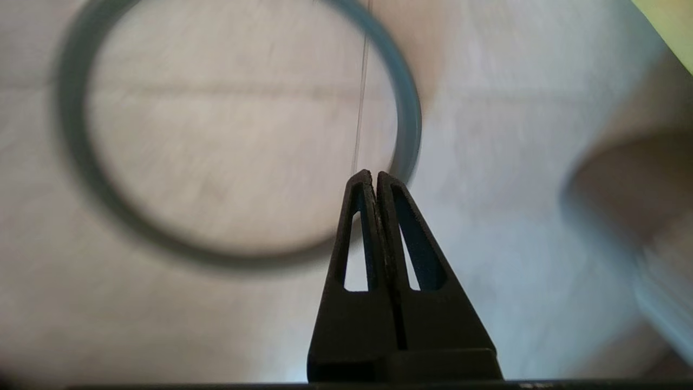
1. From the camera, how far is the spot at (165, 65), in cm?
Somewhere near 22.5 cm.
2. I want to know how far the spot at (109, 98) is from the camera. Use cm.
Looks like 23.2 cm.
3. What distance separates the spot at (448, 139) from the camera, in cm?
Close to 28.7 cm.
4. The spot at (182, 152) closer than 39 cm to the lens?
Yes
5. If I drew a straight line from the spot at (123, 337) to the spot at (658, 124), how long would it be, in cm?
Best guess: 55.4 cm.
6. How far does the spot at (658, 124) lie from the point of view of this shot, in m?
It's roughly 0.289 m from the lens.
